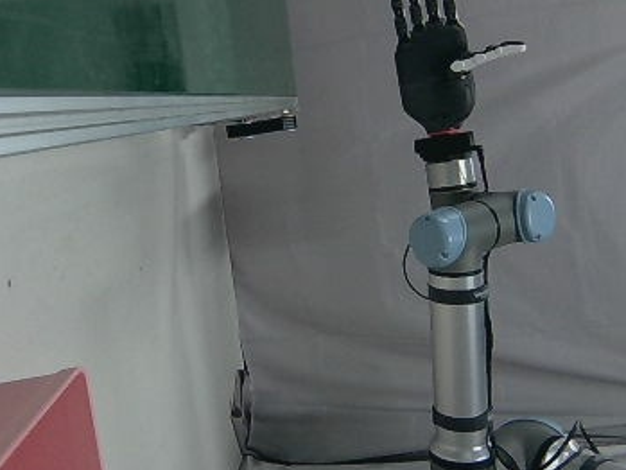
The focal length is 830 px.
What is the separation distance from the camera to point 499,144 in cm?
158.1

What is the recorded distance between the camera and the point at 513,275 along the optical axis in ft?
5.32

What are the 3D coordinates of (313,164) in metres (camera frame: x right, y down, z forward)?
(0.000, -0.139, 1.612)

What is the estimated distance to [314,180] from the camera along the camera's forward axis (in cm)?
161.8

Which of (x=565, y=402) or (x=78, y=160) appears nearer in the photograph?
(x=78, y=160)

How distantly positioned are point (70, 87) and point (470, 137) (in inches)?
36.38

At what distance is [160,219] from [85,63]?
0.84m

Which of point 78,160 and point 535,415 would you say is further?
point 535,415

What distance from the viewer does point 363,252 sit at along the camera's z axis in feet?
5.38

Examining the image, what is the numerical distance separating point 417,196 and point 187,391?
0.62 meters

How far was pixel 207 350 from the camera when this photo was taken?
54.08 inches

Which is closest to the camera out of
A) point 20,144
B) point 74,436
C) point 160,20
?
point 20,144

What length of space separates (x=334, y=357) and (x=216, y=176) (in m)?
0.43

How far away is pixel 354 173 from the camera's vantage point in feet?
5.28

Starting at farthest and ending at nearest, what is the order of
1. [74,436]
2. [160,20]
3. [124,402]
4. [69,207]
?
1. [124,402]
2. [69,207]
3. [74,436]
4. [160,20]

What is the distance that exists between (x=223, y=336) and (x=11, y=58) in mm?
1284

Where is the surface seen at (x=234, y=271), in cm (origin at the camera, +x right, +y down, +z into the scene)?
(-15.9, 7.4, 166.9)

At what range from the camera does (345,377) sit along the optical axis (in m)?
1.69

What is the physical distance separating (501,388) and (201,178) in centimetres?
71.5

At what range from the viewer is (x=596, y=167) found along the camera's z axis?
62.14 inches

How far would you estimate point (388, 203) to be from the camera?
1617 mm

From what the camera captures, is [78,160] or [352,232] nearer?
[78,160]

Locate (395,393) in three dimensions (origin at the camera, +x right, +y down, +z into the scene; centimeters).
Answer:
(16.2, 31.4, 168.2)
